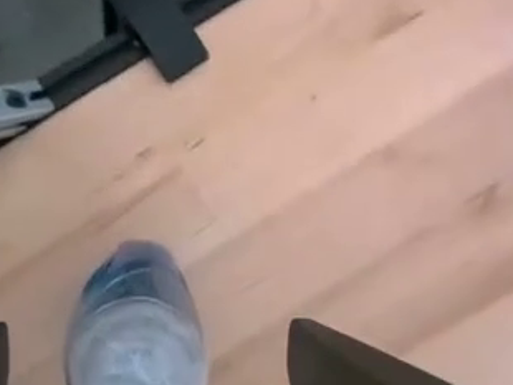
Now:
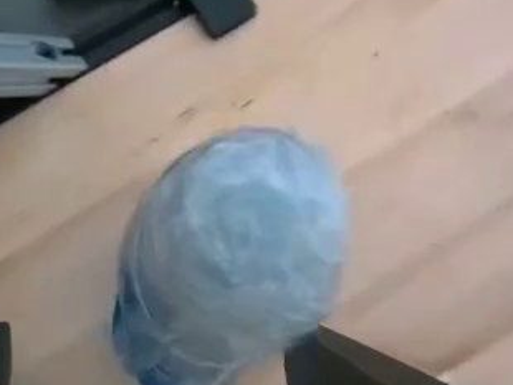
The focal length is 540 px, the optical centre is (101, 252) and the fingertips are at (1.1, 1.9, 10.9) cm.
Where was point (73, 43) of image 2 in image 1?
[41, 85]
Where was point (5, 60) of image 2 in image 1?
out of view
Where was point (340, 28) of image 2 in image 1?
[283, 72]
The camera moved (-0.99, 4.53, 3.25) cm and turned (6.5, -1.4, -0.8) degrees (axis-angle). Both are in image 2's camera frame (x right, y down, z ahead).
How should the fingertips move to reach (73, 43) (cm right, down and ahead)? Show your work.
Match in image 1: (41, 85)
Lens distortion: small
Without the rotation = (41, 85) rotated by (-6.5, 1.4, 0.8) degrees = (58, 150)
Disparity in y = 150 - 43 = 107 px
Pixels from centre = 150 - 252 = -102 px
Depth = (focal length · move down - pixels from centre · move ahead) / disparity = (540 · 4.53 - (-102) · 3.25) / 107 = (2446.2 - (-331.5)) / 107 = 2777.7 / 107 = 26.0 cm
Right of the camera = (x - centre x) · depth / focal length = (73 - 101) · 26.0 / 540 = -1.3 cm
Down from the camera = (y - centre y) · depth / focal length = (43 - 252) · 26.0 / 540 = -10.1 cm
Offset = (right, down, depth) - fingertips = (-1.3, -10.1, 26.0) - (1.1, 1.9, 10.9) = (-2.4, -12.0, 15.1) cm
Between the fingers? no
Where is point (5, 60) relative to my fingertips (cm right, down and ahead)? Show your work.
Match in image 1: out of view, so can't triangulate
Estimated depth ≈ 23.1 cm
Right of the camera = (x - centre x) · depth / focal length = (5 - 101) · 23.1 / 540 = -4.1 cm
Down from the camera = (y - centre y) · depth / focal length = (60 - 252) · 23.1 / 540 = -8.2 cm
Offset = (right, down, depth) - fingertips = (-4.1, -8.2, 23.1) - (1.1, 1.9, 10.9) = (-5.2, -10.1, 12.2) cm
Between the fingers? no
